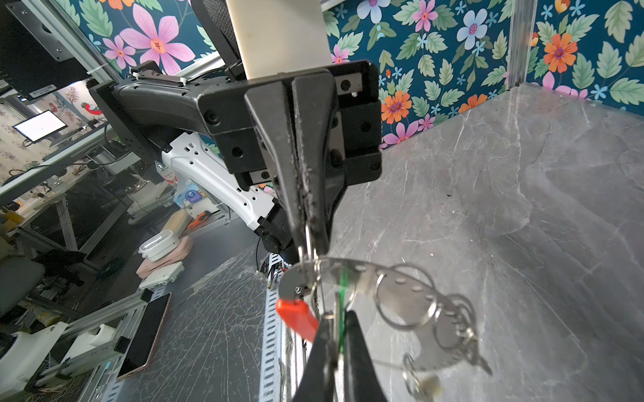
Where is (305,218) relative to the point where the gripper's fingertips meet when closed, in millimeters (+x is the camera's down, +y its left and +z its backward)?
(-43, 10, 19)

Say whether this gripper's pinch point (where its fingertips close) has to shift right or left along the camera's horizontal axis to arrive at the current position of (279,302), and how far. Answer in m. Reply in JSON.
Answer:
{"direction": "left", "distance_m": 0.027}

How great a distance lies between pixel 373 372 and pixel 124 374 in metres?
0.700

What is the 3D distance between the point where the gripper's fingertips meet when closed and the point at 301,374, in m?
0.355

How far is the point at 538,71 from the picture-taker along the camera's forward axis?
25.57 inches

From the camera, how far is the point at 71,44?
1.571ft

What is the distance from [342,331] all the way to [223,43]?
0.217 metres

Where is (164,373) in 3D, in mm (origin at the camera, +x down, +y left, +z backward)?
(340, 350, -456)

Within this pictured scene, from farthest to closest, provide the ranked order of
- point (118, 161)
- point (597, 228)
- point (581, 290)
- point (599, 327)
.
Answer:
point (118, 161) > point (597, 228) > point (581, 290) > point (599, 327)

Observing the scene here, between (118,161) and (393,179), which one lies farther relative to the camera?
(118,161)

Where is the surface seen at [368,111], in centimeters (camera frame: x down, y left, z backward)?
(-4.7, -1.8, -13.7)

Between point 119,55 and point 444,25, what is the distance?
0.810m

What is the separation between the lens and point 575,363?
264 millimetres

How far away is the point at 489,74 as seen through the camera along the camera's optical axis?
712 mm

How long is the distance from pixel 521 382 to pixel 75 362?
0.915 m

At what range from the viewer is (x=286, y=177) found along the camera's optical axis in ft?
0.272

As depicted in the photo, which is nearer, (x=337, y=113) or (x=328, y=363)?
(x=328, y=363)

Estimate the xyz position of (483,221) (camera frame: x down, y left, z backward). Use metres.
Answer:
(0.049, -0.272, -0.425)

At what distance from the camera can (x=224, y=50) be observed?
191 millimetres

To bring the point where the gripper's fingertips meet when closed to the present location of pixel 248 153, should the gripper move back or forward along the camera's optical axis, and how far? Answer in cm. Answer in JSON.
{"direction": "forward", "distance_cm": 4.4}

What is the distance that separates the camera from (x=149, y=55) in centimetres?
53.2

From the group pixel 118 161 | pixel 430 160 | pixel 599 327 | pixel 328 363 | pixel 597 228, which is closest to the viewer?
pixel 328 363

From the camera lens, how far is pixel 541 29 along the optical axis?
60.1cm

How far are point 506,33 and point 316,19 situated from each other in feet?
2.656

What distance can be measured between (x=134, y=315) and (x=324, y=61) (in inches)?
31.45

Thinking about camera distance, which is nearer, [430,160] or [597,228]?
[597,228]

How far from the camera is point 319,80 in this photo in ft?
0.367
